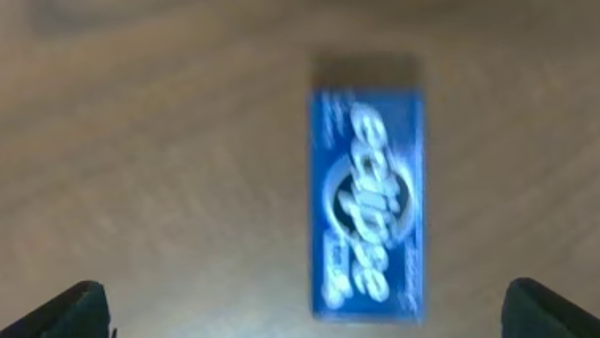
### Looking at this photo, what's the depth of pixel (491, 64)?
19 cm.

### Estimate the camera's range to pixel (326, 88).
20 cm.

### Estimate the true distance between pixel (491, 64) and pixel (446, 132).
3 cm.

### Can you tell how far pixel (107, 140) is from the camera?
20 cm.

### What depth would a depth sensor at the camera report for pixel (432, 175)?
20 cm.

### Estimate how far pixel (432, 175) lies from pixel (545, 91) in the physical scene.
5 cm.

